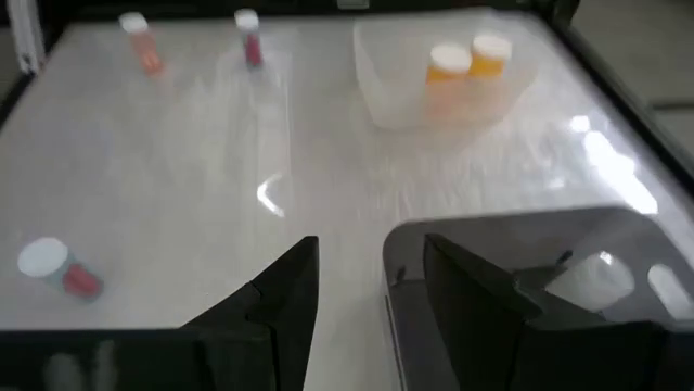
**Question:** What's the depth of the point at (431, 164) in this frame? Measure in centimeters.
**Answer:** approx. 36.7 centimeters

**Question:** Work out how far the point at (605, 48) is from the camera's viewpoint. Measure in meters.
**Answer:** approx. 2.018 meters

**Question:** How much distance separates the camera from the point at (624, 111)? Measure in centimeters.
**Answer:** approx. 41.7 centimeters

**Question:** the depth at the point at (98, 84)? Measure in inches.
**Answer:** approx. 16.9 inches

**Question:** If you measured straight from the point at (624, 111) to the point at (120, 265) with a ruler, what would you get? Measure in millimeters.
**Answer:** approx. 557 millimeters

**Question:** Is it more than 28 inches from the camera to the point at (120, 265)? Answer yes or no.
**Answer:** no

